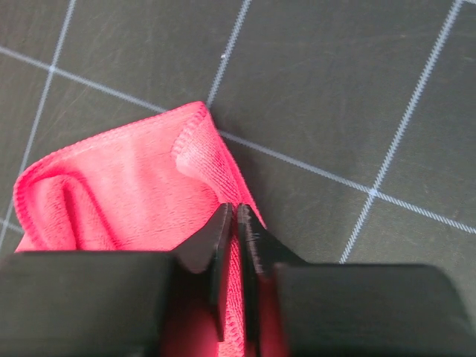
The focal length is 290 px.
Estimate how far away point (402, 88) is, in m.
0.153
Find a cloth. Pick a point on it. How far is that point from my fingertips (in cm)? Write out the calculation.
Where the fingertips would meet: pixel (233, 213), depth ≈ 14.9 cm
Cloth: pixel (139, 185), depth ≈ 17.0 cm
Ahead = object depth - fingertip depth = 17.0 - 14.9 = 2.1 cm
Right of the fingertips ≈ -5.6 cm
Down from the fingertips ≈ -1.4 cm
Distance = sqrt(ahead^2 + right^2 + down^2) = sqrt(2.1^2 + (-5.6)^2 + (-1.4)^2) = 6.1 cm
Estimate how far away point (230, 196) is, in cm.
14.8
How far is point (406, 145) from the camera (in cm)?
15.4
